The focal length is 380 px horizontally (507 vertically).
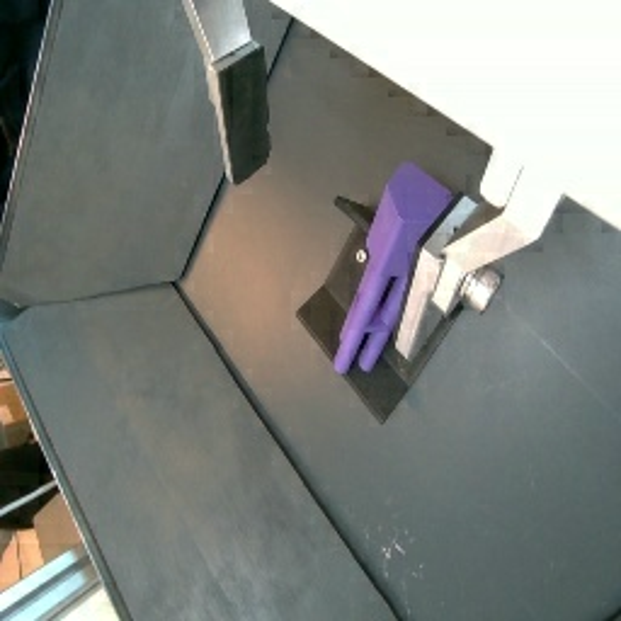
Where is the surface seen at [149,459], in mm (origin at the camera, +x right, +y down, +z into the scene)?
(-179, 130, 436)

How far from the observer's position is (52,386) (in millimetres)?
466

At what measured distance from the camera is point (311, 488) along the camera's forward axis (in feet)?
1.437

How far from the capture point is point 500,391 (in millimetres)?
334

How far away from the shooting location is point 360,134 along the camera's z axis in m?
0.385

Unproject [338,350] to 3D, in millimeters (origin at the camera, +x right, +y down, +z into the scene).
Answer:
(33, 28, 354)

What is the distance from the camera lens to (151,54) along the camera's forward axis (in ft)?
1.338

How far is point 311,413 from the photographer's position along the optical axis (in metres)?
0.432

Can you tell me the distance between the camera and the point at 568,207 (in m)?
0.302

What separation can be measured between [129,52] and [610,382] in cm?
50.9

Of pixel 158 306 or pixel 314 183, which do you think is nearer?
pixel 314 183

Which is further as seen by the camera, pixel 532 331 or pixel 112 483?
pixel 112 483

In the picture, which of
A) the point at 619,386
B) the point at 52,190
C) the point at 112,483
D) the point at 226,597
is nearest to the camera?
the point at 619,386

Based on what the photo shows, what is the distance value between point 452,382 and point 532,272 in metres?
0.099

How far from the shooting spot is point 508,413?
0.333 metres

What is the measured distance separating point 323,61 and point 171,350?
318 mm

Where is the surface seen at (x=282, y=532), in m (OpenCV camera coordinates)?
(-0.023, 0.182, 0.412)

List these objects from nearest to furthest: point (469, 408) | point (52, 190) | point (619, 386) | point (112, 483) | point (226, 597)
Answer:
point (619, 386) → point (469, 408) → point (226, 597) → point (112, 483) → point (52, 190)

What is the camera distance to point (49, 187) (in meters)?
0.452

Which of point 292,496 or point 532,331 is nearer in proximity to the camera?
point 532,331

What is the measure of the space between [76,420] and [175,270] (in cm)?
18.2

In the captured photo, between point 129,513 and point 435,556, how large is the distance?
32.6 centimetres

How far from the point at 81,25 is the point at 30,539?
2.830 m
